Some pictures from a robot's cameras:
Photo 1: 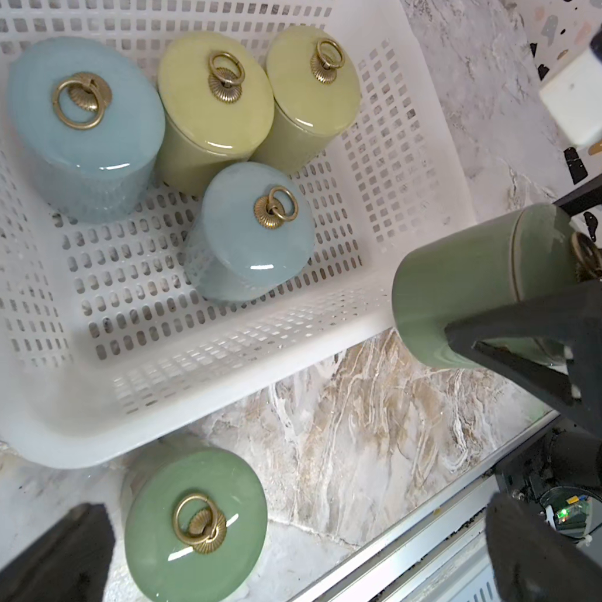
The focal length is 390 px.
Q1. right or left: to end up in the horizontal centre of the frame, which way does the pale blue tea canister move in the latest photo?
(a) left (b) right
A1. b

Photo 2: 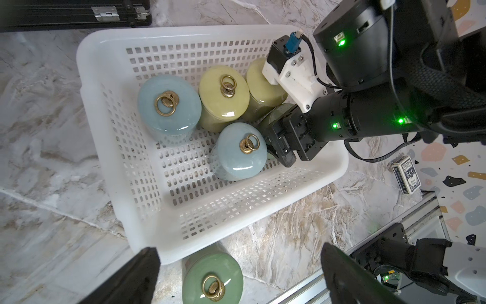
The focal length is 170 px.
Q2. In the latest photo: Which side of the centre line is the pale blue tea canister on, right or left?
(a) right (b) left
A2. b

